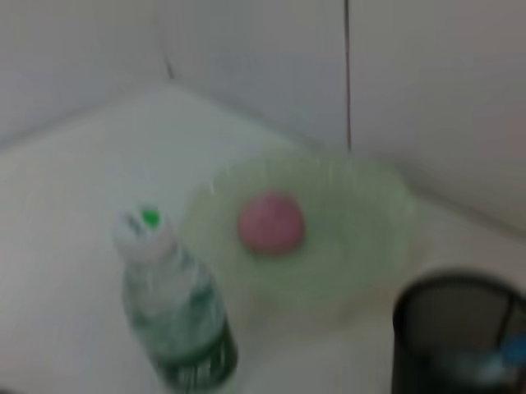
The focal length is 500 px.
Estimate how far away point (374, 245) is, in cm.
47.9
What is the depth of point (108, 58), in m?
0.756
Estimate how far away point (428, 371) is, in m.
0.264
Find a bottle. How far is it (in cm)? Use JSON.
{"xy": [173, 327], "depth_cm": 29.8}
